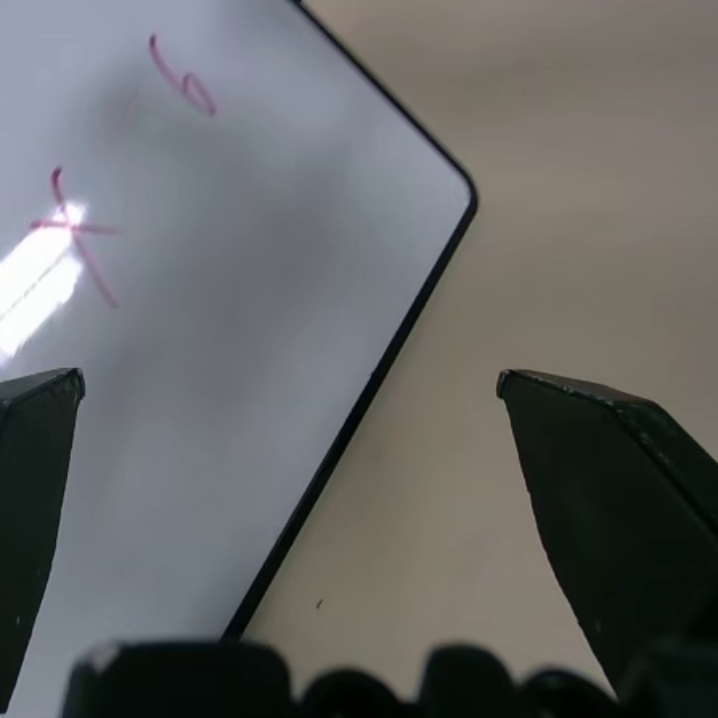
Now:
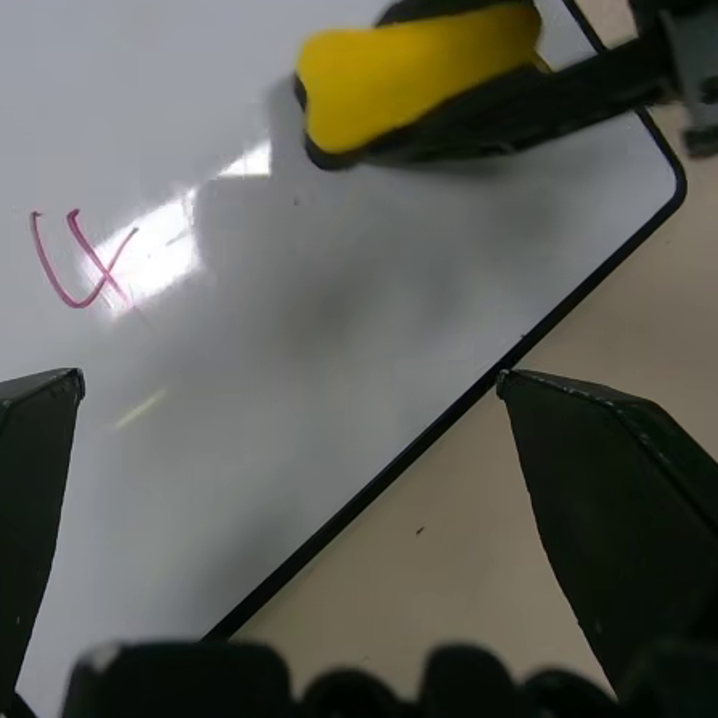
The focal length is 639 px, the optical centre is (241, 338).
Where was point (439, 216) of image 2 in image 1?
[261, 279]
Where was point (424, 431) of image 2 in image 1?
[298, 499]
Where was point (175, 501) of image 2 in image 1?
[58, 664]
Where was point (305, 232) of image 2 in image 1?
[130, 334]
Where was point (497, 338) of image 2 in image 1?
[344, 384]
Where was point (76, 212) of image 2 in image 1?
out of view
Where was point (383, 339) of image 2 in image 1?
[235, 421]
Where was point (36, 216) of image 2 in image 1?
out of view
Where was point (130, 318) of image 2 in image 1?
out of view
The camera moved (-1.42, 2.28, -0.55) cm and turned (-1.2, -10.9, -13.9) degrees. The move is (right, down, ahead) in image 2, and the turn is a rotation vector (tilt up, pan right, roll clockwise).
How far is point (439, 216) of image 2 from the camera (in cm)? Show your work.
Same point in image 1: (261, 279)
Lens distortion: small
Corrected for the turn = (261, 279) rotated by (1.2, 10.9, 13.9) degrees = (400, 286)
Parallax in y = 286 - 216 = 70 px
Pixels from centre = 286 - 338 = -52 px
Depth = (focal length · move down - pixels from centre · move ahead) / parallax = (639 · 2.28 - (-52) · (-0.55)) / 70 = (1456.92 - 28.6) / 70 = 1428.32 / 70 = 20.4 cm
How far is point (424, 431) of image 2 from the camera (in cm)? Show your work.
Same point in image 1: (298, 499)
Lens distortion: small
Corrected for the turn = (298, 499) rotated by (1.2, 10.9, 13.9) degrees = (382, 514)
Parallax in y = 514 - 431 = 83 px
Pixels from centre = 514 - 338 = 176 px
Depth = (focal length · move down - pixels from centre · move ahead) / parallax = (639 · 2.28 - 176 · (-0.55)) / 83 = (1456.92 - (-96.8)) / 83 = 1553.72 / 83 = 18.7 cm
